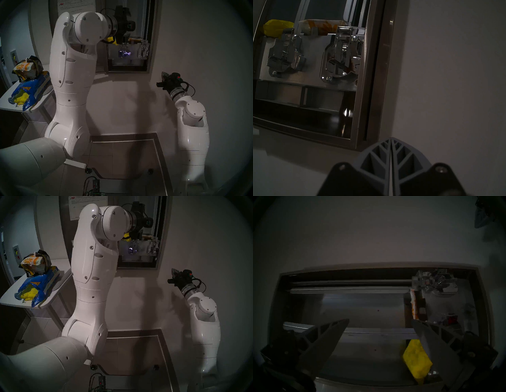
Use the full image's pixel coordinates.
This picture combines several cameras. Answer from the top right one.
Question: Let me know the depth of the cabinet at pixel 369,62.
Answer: 9.1 inches.

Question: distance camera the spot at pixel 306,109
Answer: 9.8 inches.

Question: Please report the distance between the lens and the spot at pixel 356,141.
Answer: 8.7 inches.

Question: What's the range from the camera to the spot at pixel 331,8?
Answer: 10.6 inches.

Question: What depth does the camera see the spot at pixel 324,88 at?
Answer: 10.0 inches.

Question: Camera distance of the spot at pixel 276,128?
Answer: 9.9 inches.

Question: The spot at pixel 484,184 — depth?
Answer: 9.2 inches.

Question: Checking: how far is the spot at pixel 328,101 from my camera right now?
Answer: 10.0 inches.

